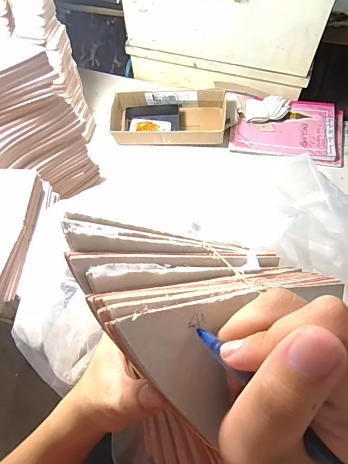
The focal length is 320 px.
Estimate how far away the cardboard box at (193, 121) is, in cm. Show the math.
Edge pixels: (110, 117), (226, 117)
Actual size ≈ 28.8 cm
Apparent size = 226 - 110 = 116 px
Depth = focal length * actual size / apparent size = 320 * 28.8 / 116 = 79.4 cm
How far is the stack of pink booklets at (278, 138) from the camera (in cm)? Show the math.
Edge pixels: (230, 128), (343, 144)
Actual size ≈ 28.5 cm
Apparent size = sqrt((343 - 230)^2 + (144 - 128)^2) = 114 px
Depth = focal length * actual size / apparent size = 320 * 28.5 / 114 = 80.0 cm
